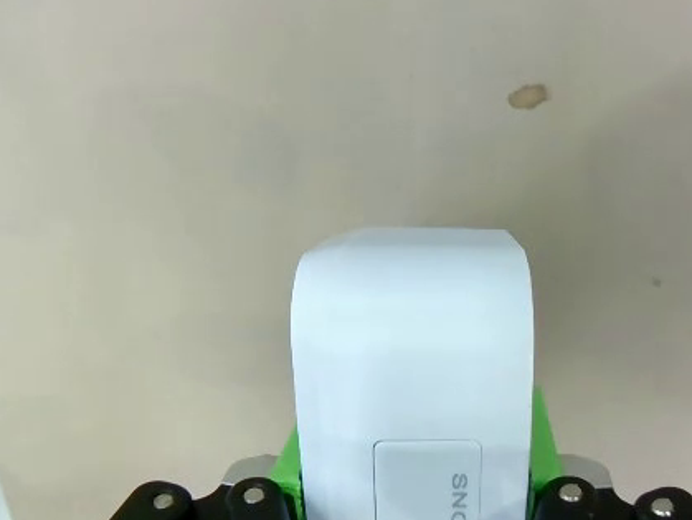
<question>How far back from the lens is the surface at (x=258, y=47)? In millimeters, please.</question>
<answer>Approximately 261 mm.</answer>
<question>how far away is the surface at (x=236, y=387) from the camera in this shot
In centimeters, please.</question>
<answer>Close to 30.4 cm.</answer>
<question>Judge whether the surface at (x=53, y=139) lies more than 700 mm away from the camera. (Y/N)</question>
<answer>N</answer>
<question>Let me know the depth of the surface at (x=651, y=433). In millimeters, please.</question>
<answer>Depth: 253 mm.</answer>
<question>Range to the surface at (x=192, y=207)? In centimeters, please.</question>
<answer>That's 28.7 cm.</answer>
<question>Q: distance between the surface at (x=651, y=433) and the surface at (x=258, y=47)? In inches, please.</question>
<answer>It's about 10.2 in.</answer>
